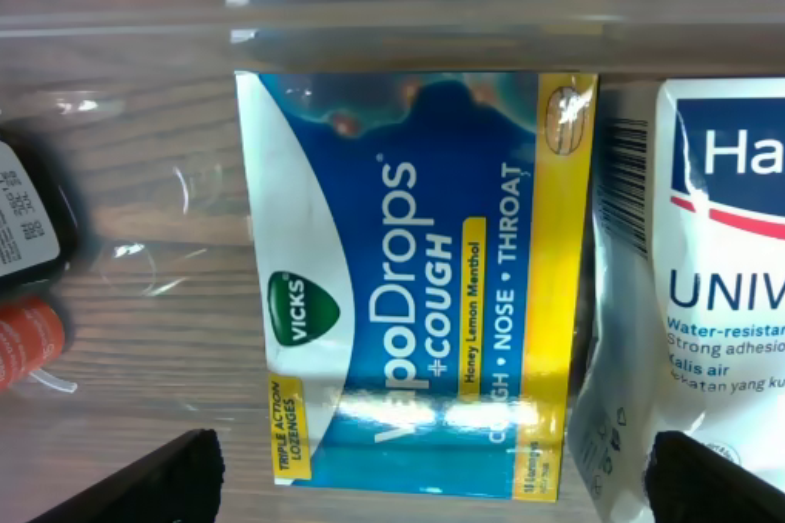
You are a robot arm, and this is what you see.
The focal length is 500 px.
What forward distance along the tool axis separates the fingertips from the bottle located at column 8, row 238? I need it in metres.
~0.060m.

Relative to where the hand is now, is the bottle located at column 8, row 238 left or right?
Left.

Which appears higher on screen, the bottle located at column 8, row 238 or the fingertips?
The bottle located at column 8, row 238.

